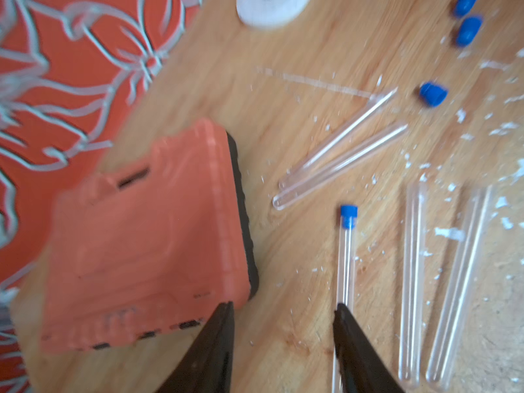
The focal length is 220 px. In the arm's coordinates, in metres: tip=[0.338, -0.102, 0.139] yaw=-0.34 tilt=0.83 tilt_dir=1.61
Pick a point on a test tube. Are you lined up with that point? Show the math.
Test tube: pixel (346, 258)
Where the gripper would land, going straight down: (336, 285)
Offset right in the picture: about 0.011 m
Offset up in the picture: about 0.023 m
Picture right, in the arm's axes = (cos(yaw), sin(yaw)) = (cos(-0.34), sin(-0.34)) = (0.943, -0.333)
Picture up, in the arm's axes = (-sin(yaw), cos(yaw)) = (0.333, 0.943)
Move = offset right * picture right + offset up * picture up = 0.011 * (0.943, -0.333) + 0.023 * (0.333, 0.943) = (0.018, 0.018) m
Target = tip + move = (0.338, -0.102) + (0.018, 0.018) = (0.356, -0.084) m
Distance to move = sqrt(0.018^2 + 0.018^2) = 0.025 m
Lined up (within 0.02 m)? 0.025 >= 0.02, so no
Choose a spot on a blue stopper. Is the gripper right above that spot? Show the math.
Blue stopper: pixel (348, 215)
Where the gripper would land, going straight down: (336, 285)
Offset right in the picture: about 0.016 m
Offset up in the picture: about 0.059 m
Picture right, in the arm's axes = (cos(yaw), sin(yaw)) = (cos(-0.34), sin(-0.34)) = (0.943, -0.333)
Picture up, in the arm's axes = (-sin(yaw), cos(yaw)) = (0.333, 0.943)
Move = offset right * picture right + offset up * picture up = 0.016 * (0.943, -0.333) + 0.059 * (0.333, 0.943) = (0.035, 0.050) m
Target = tip + move = (0.338, -0.102) + (0.035, 0.050) = (0.373, -0.052) m
Distance to move = sqrt(0.035^2 + 0.050^2) = 0.061 m
Lined up (within 0.02 m)? 0.061 >= 0.02, so no
